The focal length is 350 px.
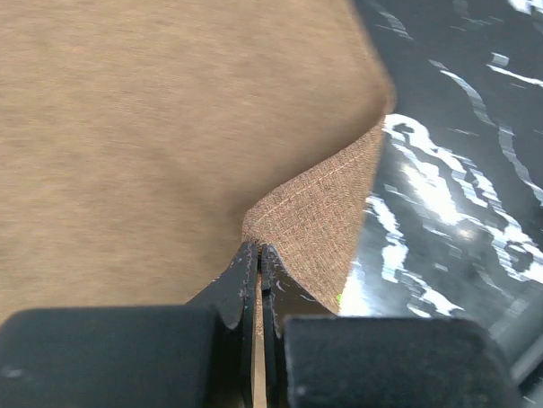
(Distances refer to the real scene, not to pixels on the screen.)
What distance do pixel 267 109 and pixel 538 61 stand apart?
7.10 inches

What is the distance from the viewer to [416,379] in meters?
0.031

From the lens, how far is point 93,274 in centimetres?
19.3

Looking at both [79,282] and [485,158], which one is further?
[485,158]

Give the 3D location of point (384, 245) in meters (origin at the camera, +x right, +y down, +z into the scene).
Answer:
(0.068, 0.025, 0.211)

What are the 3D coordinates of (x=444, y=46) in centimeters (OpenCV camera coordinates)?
(10.9, -10.0, 22.2)

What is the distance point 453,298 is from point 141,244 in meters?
0.190

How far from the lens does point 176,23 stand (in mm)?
205

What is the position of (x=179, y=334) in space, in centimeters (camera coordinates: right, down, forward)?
(-1.1, 1.5, 4.0)

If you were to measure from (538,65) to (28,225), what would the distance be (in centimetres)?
32.7

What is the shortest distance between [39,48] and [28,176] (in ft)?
0.240

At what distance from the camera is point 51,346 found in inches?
1.21

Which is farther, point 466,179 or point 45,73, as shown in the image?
point 466,179

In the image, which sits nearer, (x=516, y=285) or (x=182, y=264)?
(x=182, y=264)

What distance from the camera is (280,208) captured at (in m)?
0.189

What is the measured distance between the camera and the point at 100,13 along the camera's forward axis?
20.1cm

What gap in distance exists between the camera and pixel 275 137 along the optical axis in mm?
207

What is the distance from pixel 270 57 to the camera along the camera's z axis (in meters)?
0.210

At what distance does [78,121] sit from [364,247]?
0.181 metres

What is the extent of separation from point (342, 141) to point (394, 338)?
186 millimetres

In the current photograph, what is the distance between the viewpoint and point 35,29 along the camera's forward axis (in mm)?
197
